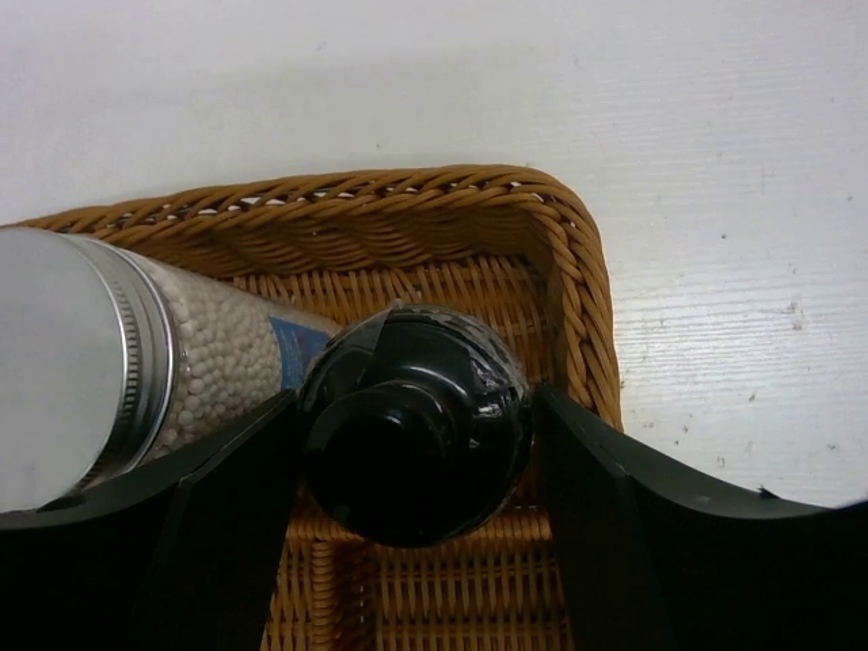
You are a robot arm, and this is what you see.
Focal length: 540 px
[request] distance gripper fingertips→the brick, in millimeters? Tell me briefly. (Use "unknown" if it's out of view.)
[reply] unknown
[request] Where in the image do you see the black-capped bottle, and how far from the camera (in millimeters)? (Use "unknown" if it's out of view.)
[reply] 414,442, 104 millimeters
